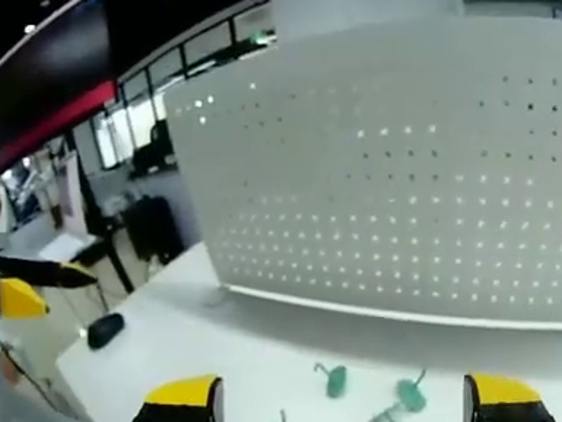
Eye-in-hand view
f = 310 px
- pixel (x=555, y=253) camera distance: 240 mm
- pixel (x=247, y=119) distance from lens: 391 mm
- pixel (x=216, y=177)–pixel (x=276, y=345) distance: 261 mm
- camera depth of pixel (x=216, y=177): 466 mm
